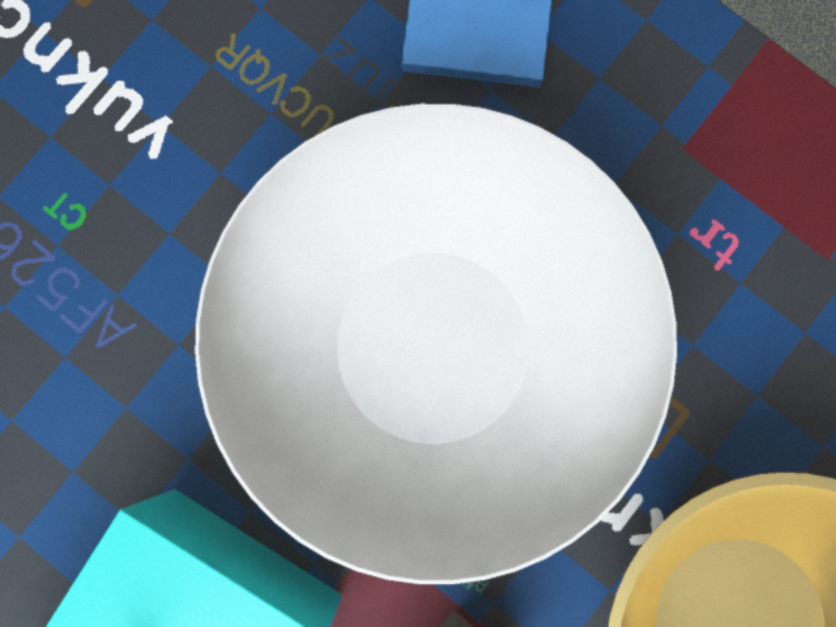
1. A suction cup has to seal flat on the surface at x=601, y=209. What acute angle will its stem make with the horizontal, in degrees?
18 degrees
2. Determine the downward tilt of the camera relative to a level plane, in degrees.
84 degrees
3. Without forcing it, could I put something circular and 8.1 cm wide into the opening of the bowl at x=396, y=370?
Yes
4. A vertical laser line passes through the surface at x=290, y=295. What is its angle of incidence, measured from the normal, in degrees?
38 degrees
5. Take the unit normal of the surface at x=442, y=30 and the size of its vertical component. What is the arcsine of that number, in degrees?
90 degrees
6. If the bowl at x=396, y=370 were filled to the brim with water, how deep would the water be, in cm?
6.1 cm
